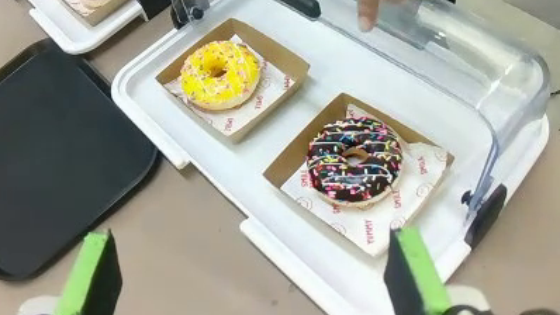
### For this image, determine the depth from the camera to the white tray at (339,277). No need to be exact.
Somewhere near 41 cm.

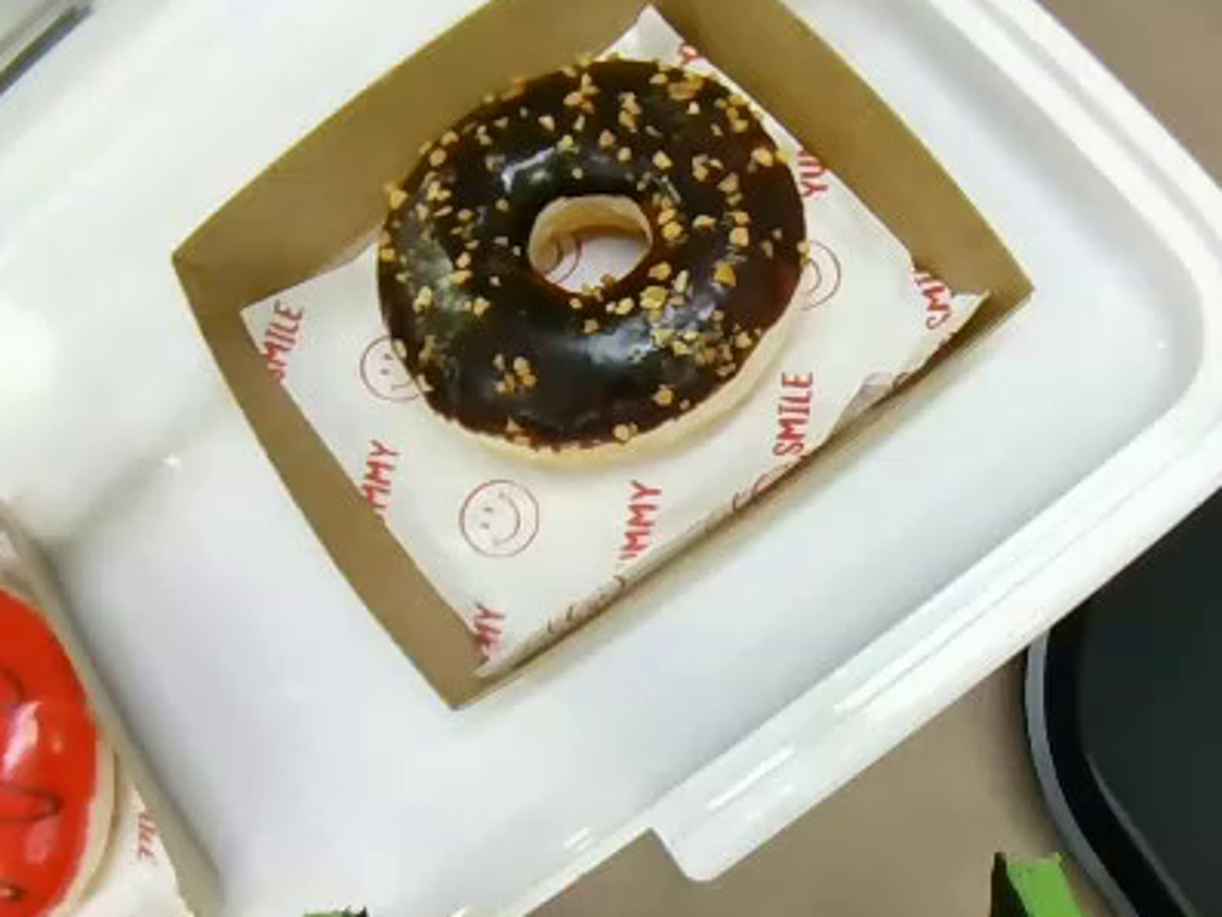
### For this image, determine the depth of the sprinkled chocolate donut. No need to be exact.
Somewhere near 22 cm.

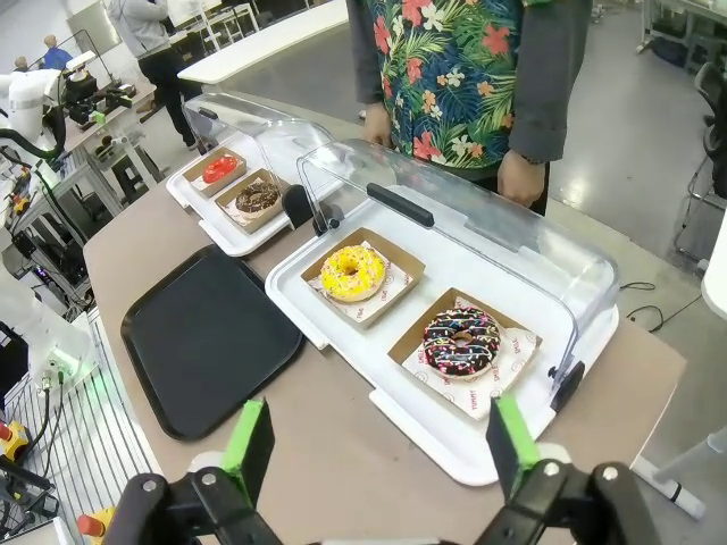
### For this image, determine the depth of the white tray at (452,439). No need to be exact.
Somewhere near 41 cm.

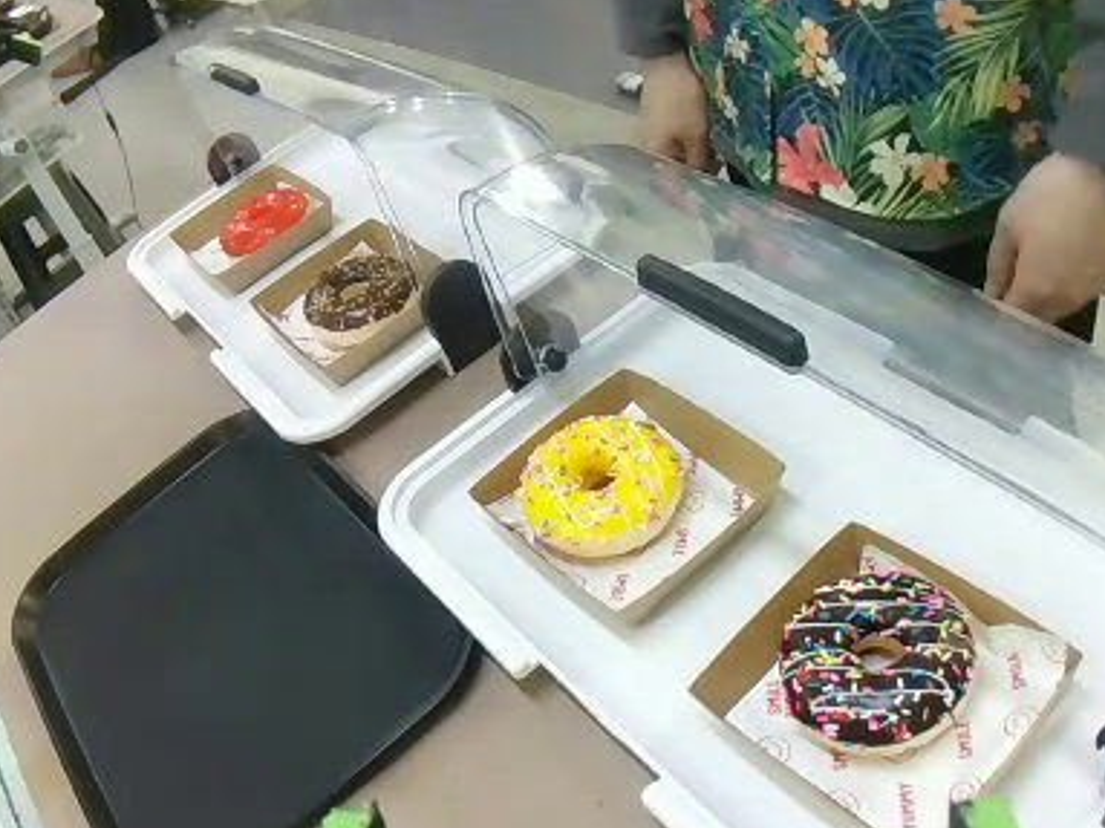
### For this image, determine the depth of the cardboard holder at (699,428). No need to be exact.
Somewhere near 58 cm.

